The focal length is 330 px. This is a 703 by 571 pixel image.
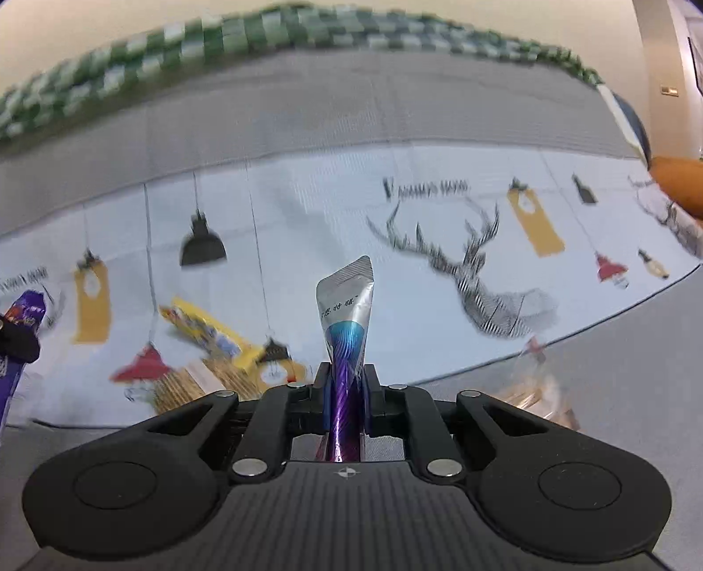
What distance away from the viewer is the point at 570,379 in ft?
0.79

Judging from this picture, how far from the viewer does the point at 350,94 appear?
40.9 cm

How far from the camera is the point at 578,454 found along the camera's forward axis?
0.05 metres

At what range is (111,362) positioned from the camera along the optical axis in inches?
10.90

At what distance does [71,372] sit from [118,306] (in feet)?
0.33

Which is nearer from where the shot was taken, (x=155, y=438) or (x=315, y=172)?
(x=155, y=438)

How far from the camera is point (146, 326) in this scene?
12.42 inches

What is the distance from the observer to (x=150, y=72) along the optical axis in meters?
0.32

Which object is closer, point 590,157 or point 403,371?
point 403,371

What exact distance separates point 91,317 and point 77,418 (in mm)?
154

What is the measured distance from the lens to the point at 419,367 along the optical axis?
27.9 centimetres

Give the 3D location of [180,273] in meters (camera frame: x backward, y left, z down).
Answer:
(-0.343, 0.195, -0.014)

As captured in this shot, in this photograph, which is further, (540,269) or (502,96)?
(502,96)

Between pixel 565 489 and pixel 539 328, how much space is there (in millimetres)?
318

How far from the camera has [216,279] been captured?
345 mm

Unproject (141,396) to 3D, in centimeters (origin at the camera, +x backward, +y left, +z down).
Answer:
(-24.3, 18.9, 9.9)

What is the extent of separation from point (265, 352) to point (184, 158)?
26.5 centimetres
